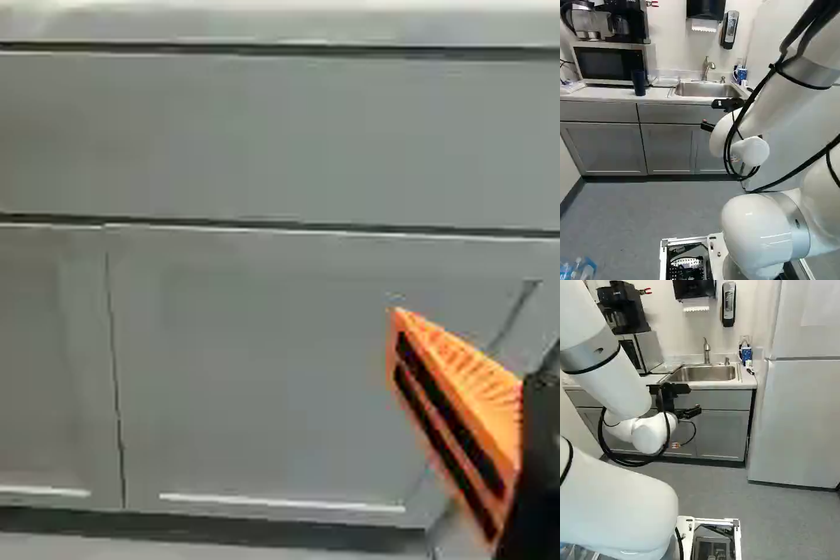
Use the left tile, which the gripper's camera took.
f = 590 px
Input: Given the spot at pixel (399,104) and the spot at pixel (197,271), return the one closer to the camera. Reply in plain English.
Output: Pretty sure it's the spot at pixel (399,104).
Input: I want to know how far the desk at (275,10) is from the camera. (in inches) Round it. Reply in plain English.
Output: That's 14 inches.
Input: Work out how far the spot at pixel (87,145) is from the spot at pixel (551,160). (in inches) Round it. Reply in plain English.
Output: Around 13 inches.
Input: From the spot at pixel (293,104), how far is the spot at pixel (126,340), in inches? Round it. Reply in plain English.
Output: ~11 inches
